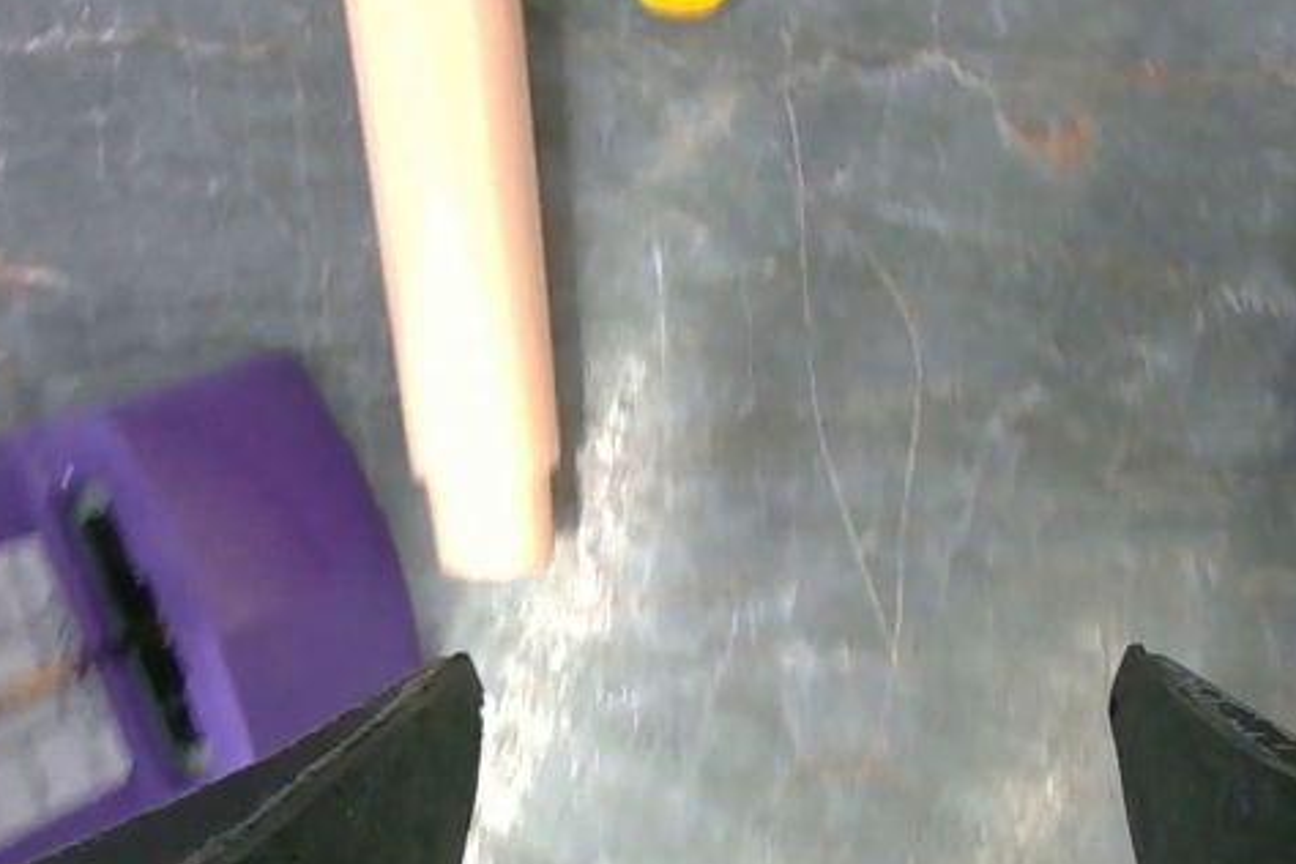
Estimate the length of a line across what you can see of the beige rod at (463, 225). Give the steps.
Physical span: about 3.1 cm
Edge pixels: (378, 235), (539, 217)
Apparent span = sqrt((539 - 378)^2 + (235 - 217)^2) = 162 px
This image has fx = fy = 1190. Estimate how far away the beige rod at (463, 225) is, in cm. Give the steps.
Depth = focal length * physical span / apparent span = 1190 * 3.1 / 162 = 22.8 cm
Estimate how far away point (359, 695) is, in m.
0.247
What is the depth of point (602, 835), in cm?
28.2
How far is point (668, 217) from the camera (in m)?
0.256
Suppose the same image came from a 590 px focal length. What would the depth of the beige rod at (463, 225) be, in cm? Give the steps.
Depth = focal length * physical span / apparent span = 590 * 3.1 / 162 = 11.3 cm
